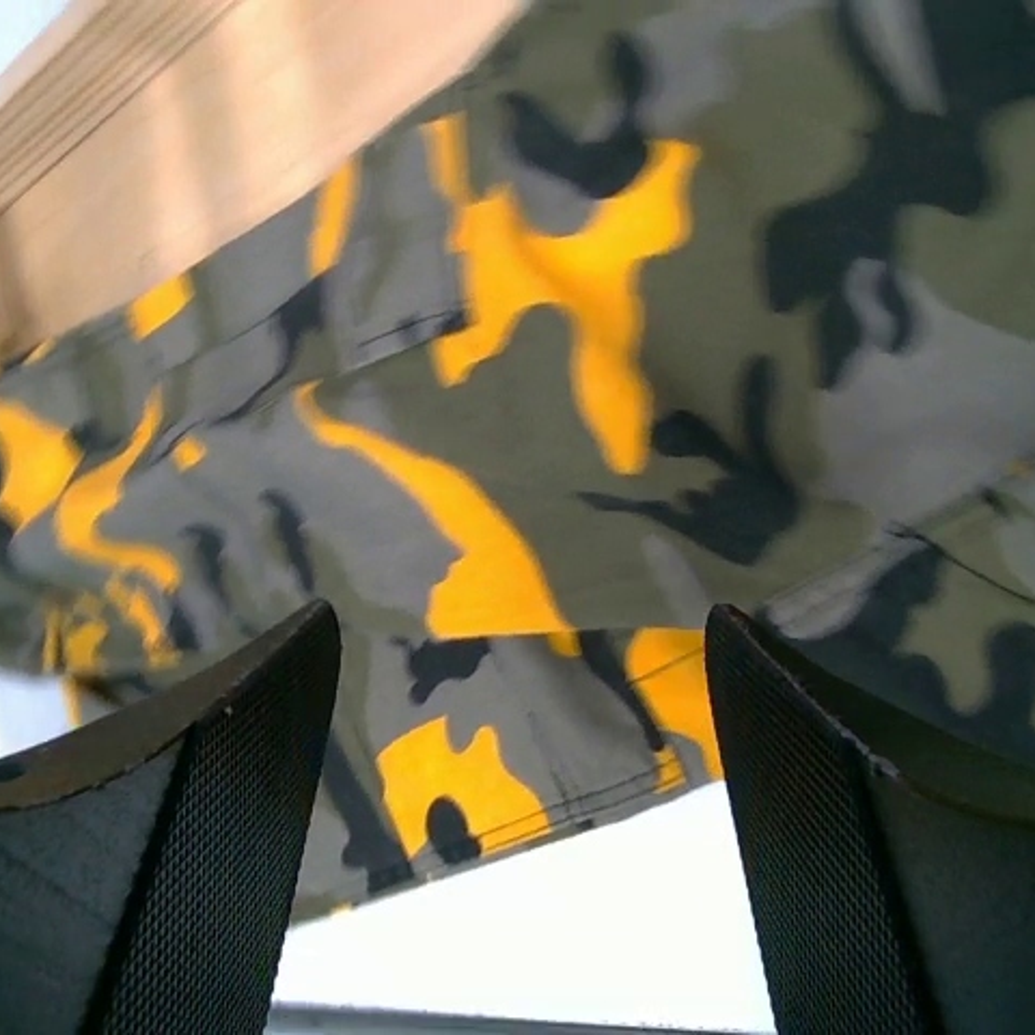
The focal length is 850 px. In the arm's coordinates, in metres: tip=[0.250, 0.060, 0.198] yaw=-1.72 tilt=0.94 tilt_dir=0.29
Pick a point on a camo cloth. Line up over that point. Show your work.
Camo cloth: at (801, 311)
Going straight down, the gripper lands at: (726, 560)
Offset right in the picture ~ 0.020 m
Offset up in the picture ~ 0.073 m
Picture right, in the arm's axes = (cos(yaw), sin(yaw)) = (cos(-1.72), sin(-1.72)) = (-0.149, -0.989)
Picture up, in the arm's axes = (-sin(yaw), cos(yaw)) = (0.989, -0.149)
Move = offset right * picture right + offset up * picture up = 0.020 * (-0.149, -0.989) + 0.073 * (0.989, -0.149) = (0.069, -0.031) m
New position = tip + move = (0.250, 0.060) + (0.069, -0.031) = (0.319, 0.029) m
Length of the move = sqrt(0.069**2 + (-0.031)**2) = 0.076 m
Lined up already (within 0.02 m)? 0.076 >= 0.02, so no
